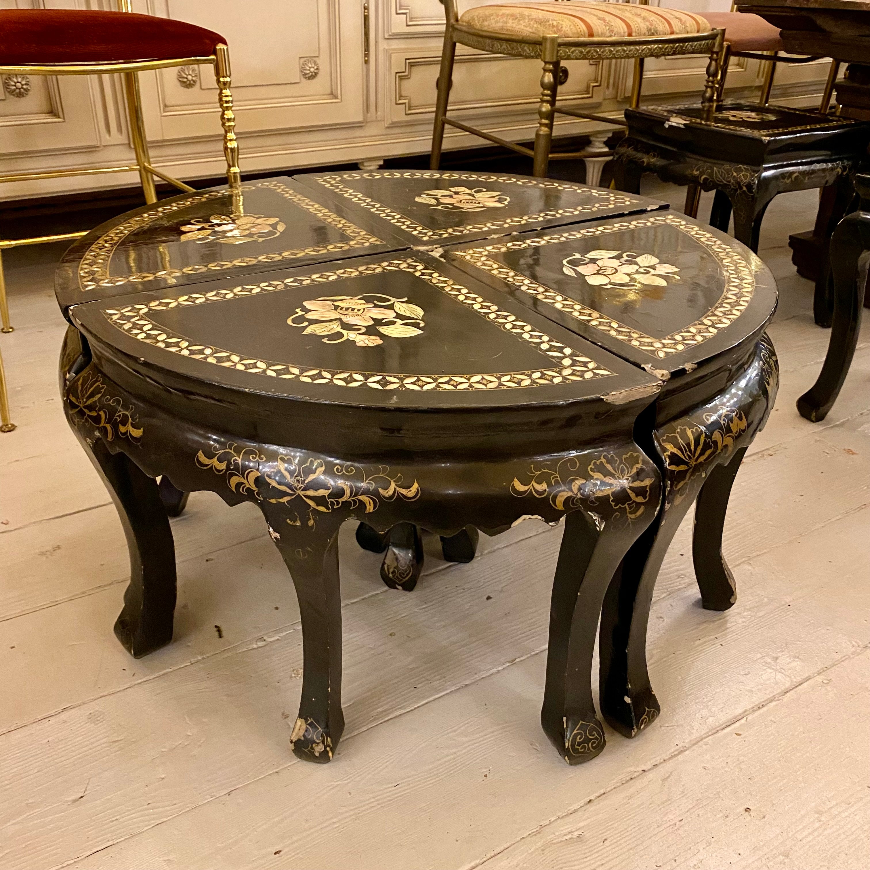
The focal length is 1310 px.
In this picture, how far from the camera is the carved cabriole leg at pixel (x=646, y=558) in m? Roughly is fine. Just the number.

1.2

Quick one: depth of the curved table foot at pixel (x=580, y=631) in m? Roughly is fine. Just the number.

1.2

How far from the camera would you say the point at (x=67, y=671) is in m? Roughly is fine. Just the number.

1.4

